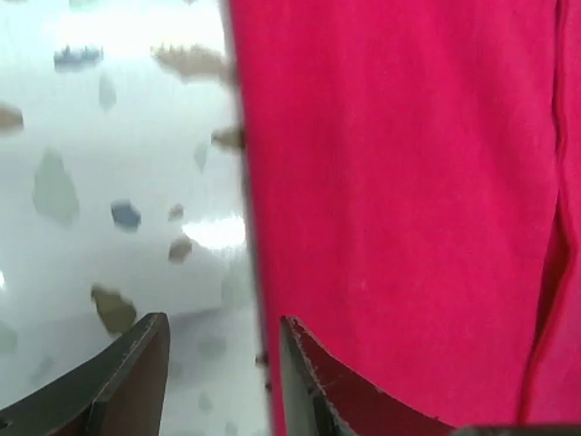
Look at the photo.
Is the cloth near (446, 87) found on the right side of the jaws from the camera's view? Format: JSON
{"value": true}
What is the depth gap between the gripper fingertips and the cloth near (446, 87), along the approach direction only, in centimetres? Format: JSON
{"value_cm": 8.1}
